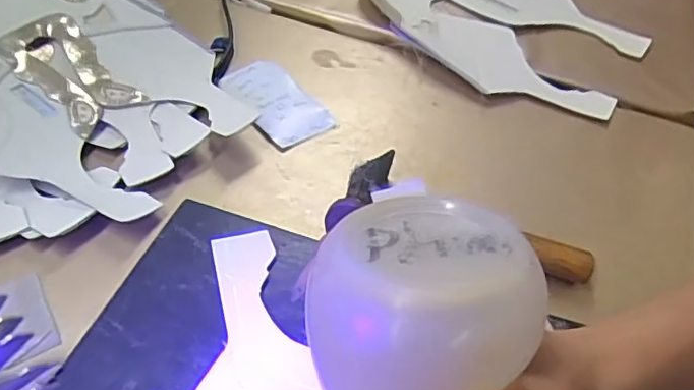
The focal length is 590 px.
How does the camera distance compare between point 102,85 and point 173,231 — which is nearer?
point 173,231

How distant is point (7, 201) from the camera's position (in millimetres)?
366

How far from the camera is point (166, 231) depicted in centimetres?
34.3

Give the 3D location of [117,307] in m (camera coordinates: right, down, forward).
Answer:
(-0.122, 0.059, 0.308)

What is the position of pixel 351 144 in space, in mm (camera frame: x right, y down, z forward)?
(3, -38, 436)

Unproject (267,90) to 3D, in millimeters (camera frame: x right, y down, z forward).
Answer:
(-63, -82, 460)

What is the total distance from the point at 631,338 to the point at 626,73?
0.327 metres

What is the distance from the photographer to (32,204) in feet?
1.206

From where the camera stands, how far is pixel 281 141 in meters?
0.434

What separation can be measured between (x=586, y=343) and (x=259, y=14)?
414mm

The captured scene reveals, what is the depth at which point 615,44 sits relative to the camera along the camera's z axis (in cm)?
53.0

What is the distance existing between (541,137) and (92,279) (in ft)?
1.096

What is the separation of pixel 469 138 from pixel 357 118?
87 mm

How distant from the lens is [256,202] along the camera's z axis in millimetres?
394

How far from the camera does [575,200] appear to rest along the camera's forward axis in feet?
1.392

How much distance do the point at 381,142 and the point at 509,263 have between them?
0.290m

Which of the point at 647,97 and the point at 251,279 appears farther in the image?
the point at 647,97

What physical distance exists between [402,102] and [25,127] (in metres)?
0.273

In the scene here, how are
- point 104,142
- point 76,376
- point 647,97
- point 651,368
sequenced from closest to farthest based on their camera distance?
1. point 651,368
2. point 76,376
3. point 104,142
4. point 647,97

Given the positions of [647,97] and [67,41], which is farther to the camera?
[647,97]

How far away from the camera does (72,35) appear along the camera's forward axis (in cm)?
44.7

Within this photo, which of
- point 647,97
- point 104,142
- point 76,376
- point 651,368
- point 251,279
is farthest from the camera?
point 647,97

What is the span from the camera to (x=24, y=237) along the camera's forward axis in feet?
1.148
